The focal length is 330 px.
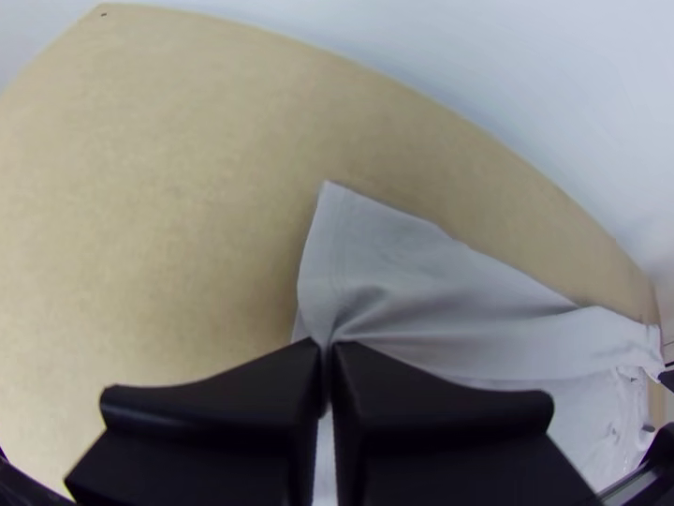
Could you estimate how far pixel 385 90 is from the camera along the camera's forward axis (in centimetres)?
26.2

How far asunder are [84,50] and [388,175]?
0.264 m

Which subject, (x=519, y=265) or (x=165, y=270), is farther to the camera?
(x=519, y=265)

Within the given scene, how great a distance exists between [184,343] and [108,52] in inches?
8.85

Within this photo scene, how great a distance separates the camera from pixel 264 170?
180mm

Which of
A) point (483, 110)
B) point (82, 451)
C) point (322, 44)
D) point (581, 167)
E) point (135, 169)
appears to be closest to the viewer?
point (82, 451)

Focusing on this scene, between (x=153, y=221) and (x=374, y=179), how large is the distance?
13.9 cm

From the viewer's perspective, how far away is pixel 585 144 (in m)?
0.319

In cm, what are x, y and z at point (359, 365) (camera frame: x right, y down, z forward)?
(0.5, 2.6, 7.1)

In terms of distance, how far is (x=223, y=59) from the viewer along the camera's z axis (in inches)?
7.99

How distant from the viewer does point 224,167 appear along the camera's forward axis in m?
0.170

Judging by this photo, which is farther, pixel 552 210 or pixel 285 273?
pixel 552 210

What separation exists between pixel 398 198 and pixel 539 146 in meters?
0.277

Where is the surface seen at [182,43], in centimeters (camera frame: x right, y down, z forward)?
(-12.0, -16.7, 19.5)

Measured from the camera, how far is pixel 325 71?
240 mm

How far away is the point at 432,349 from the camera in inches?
6.96

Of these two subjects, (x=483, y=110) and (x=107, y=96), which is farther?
(x=483, y=110)

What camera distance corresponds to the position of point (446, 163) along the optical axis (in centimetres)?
25.5

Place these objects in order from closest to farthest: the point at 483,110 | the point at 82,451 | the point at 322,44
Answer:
the point at 82,451 → the point at 322,44 → the point at 483,110

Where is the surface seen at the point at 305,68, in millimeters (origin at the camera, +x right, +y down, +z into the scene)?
(-24, -150, 232)

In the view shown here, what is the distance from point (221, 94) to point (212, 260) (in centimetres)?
11.9

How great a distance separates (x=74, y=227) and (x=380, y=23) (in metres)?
0.286

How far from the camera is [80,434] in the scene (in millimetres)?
91
